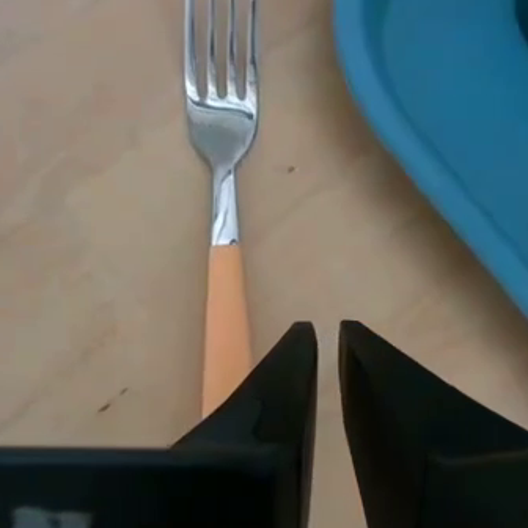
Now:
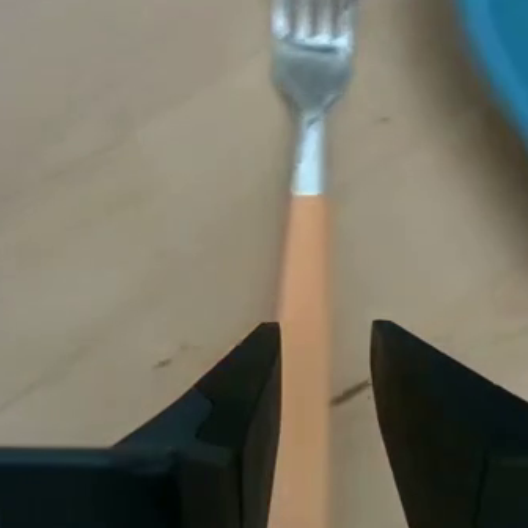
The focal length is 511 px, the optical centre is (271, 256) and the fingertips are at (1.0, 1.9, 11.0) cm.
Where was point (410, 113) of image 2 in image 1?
[313, 162]
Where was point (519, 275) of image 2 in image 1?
[428, 298]
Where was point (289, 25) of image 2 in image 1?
[200, 90]
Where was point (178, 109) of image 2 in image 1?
[103, 175]
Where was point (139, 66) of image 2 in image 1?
[64, 139]
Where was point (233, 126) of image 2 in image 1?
[154, 187]
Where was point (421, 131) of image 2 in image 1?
[324, 177]
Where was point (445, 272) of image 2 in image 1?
[359, 302]
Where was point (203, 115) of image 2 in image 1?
[126, 179]
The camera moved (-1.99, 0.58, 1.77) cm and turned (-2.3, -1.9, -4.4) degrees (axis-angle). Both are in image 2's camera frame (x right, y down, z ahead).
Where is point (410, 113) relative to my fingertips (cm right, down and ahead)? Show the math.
Same point in image 1: (313, 162)
Lens distortion: small
Corrected for the turn = (313, 162) rotated by (2.3, 1.9, 4.4) degrees = (338, 144)
Disparity in x = 338 − 410 = -72 px
Pixels from centre = 338 − 271 = 67 px
Depth = (focal length × move right − pixels from centre × move ahead) / disparity = (511 × (-1.99) − 67 × 1.77) / (-72) = (-1016.89 − 118.59) / (-72) = -1135.48 / (-72) = 15.8 cm
Right of the camera = (x − centre x) × depth / focal length = (410 − 271) × 15.8 / 511 = 4.3 cm
Down from the camera = (y − centre y) × depth / focal length = (113 − 256) × 15.8 / 511 = -4.4 cm
From the fingertips = (right, down, depth) − fingertips = (4.3, -4.4, 15.8) − (1.0, 1.9, 11.0) = (3.3, -6.3, 4.8) cm
If I closed now, would that point be between the fingertips? no
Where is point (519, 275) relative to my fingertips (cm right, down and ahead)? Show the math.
Same point in image 1: (428, 298)
Lens distortion: small
Corrected for the turn = (428, 298) rotated by (2.3, 1.9, 4.4) degrees = (443, 290)
Disparity in x = 443 − 519 = -76 px
Pixels from centre = 443 − 271 = 172 px
Depth = (focal length × move right − pixels from centre × move ahead) / disparity = (511 × (-1.99) − 172 × 1.77) / (-76) = (-1016.89 − 304.44) / (-76) = -1321.33 / (-76) = 17.4 cm
Right of the camera = (x − centre x) × depth / focal length = (519 − 271) × 17.4 / 511 = 8.4 cm
Down from the camera = (y − centre y) × depth / focal length = (275 − 256) × 17.4 / 511 = 0.6 cm
From the fingertips = (right, down, depth) − fingertips = (8.4, 0.6, 17.4) − (1.0, 1.9, 11.0) = (7.4, -1.3, 6.4) cm
If I closed now, would that point be between the fingertips? no
